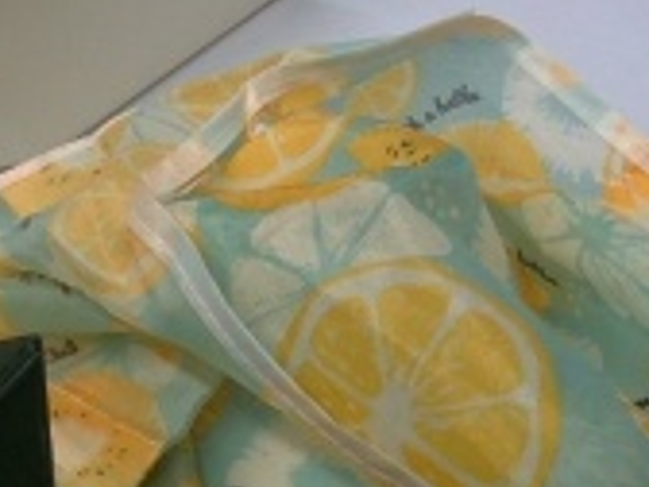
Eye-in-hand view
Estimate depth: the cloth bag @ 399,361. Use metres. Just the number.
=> 0.12
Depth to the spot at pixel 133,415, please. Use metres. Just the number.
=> 0.14
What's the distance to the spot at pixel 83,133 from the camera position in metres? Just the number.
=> 0.31
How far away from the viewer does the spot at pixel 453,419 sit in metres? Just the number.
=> 0.12
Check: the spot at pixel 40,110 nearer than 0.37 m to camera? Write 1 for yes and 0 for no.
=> 1
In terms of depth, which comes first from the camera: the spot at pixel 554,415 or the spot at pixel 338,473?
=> spot at pixel 554,415
